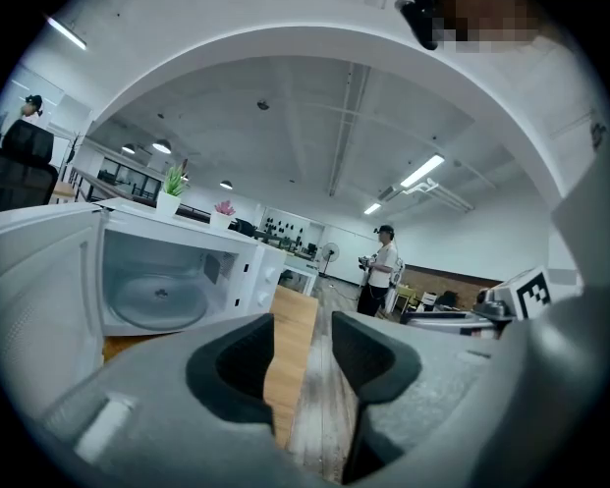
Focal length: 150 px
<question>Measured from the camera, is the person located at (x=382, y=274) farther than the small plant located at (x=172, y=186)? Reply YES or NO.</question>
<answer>YES</answer>
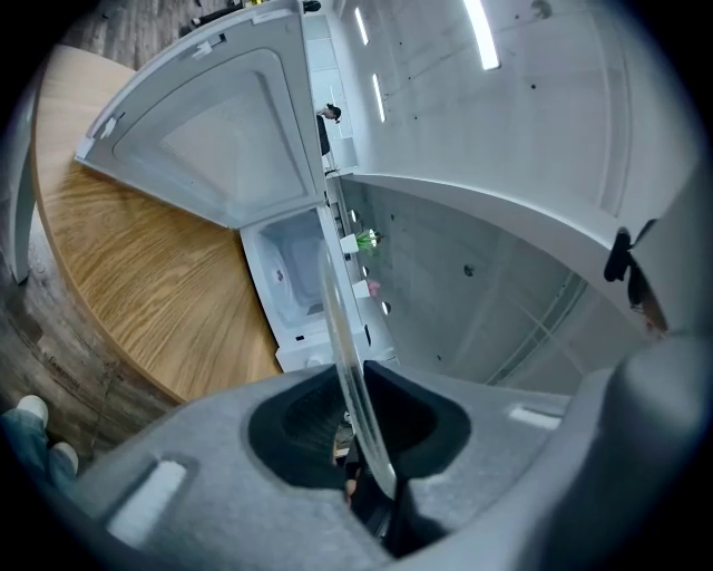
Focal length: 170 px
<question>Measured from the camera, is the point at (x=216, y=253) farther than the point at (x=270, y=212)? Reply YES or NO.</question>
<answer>NO</answer>
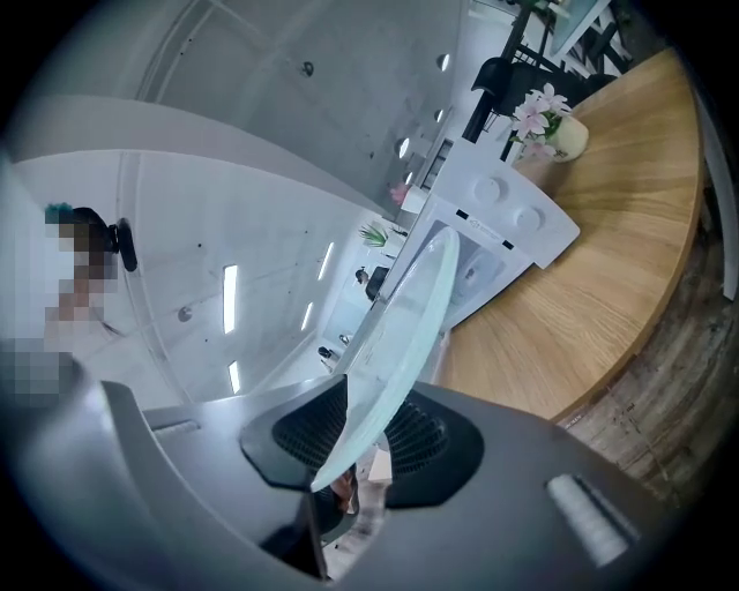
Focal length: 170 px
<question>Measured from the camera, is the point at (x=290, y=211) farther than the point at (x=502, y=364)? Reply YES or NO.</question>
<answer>YES</answer>
